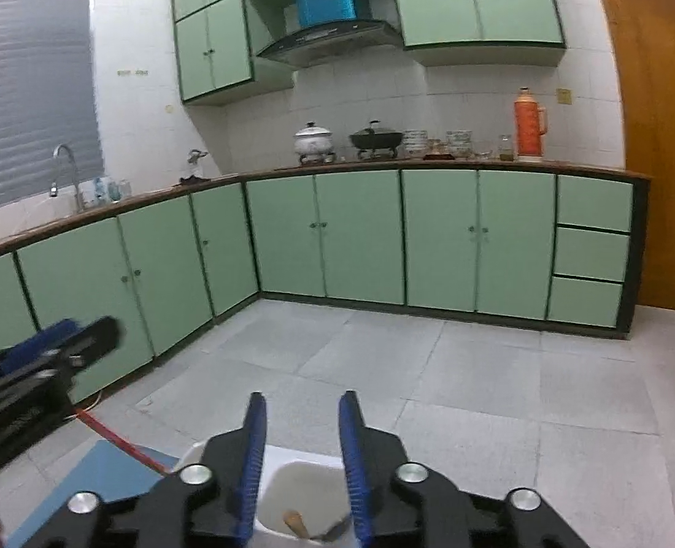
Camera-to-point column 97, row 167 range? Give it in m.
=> Approx. 1.73 metres.
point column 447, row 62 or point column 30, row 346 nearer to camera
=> Point column 30, row 346.
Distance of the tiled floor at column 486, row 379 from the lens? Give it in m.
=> Approx. 1.34 metres.
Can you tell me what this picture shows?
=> A kitchen with green cabinets, pots and a red-orange flask on the counter, seen from behind a robot's dark gripper fingers.
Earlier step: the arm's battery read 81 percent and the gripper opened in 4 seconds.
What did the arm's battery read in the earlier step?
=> 81 percent
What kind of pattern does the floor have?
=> Large pale grey tiles with thin seams
